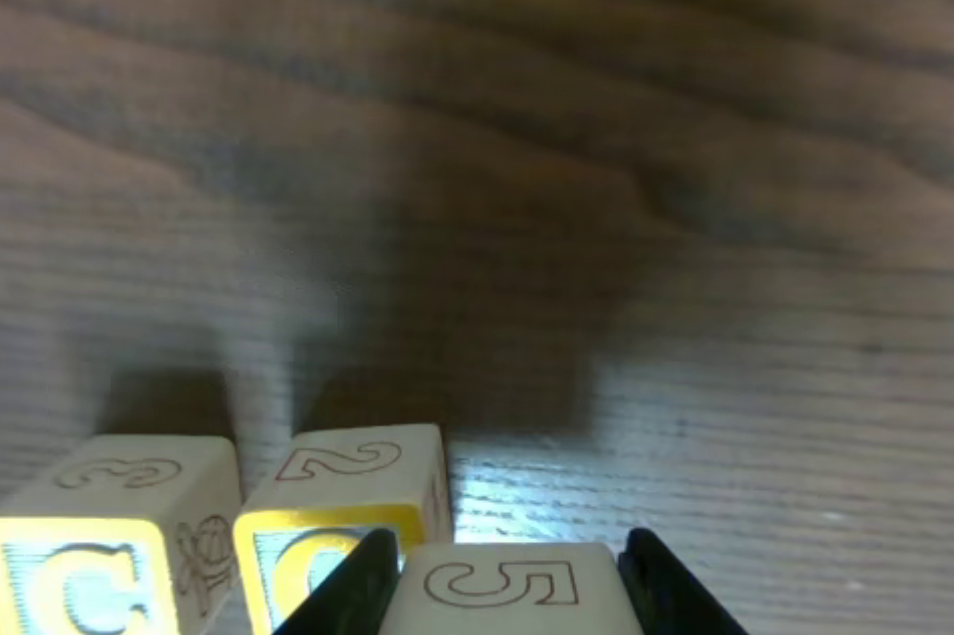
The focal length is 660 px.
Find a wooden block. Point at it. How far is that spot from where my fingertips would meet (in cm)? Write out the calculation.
Where the fingertips would meet: at (494, 569), depth ≈ 9.5 cm
Wooden block: at (511, 621), depth ≈ 7.3 cm
Forward = object depth − fingertip depth = 7.3 − 9.5 = -2.2 cm
Right of the fingertips ≈ 0.2 cm
Down from the fingertips ≈ -0.2 cm
Straight-line distance = √(forward² + right² + down²) = √((-2.2)² + 0.2² + (-0.2)²) = 2.2 cm
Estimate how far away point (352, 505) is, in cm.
9.8
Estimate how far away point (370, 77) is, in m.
0.110
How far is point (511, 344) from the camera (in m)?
0.122
